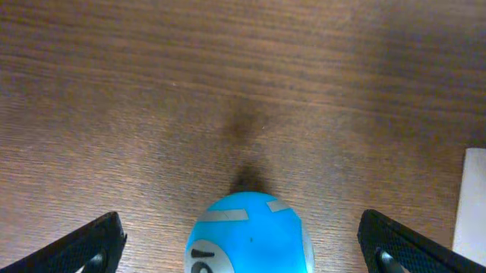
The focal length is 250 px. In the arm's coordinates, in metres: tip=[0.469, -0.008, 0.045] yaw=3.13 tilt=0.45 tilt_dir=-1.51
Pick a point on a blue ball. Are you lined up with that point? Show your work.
Blue ball: at (250, 235)
Where the gripper would land: (242, 219)
Gap right in the image ≈ 0.003 m
Gap up in the image ≈ -0.006 m
Image right, in the arm's axes = (cos(yaw), sin(yaw)) = (cos(3.13), sin(3.13)) = (-1.000, 0.012)
Image up, in the arm's axes = (-sin(yaw), cos(yaw)) = (-0.012, -1.000)
Move = gap right × image right + gap up × image up = 0.003 × (-1.000, 0.012) + (-0.006) × (-0.012, -1.000) = (-0.003, 0.006) m
New position = tip + move = (0.469, -0.008) + (-0.003, 0.006) = (0.466, -0.002) m
Length of the move = √((-0.003)² + 0.006²) = 0.007 m
Lined up (within 0.02 m)? 0.007 < 0.02, so yes
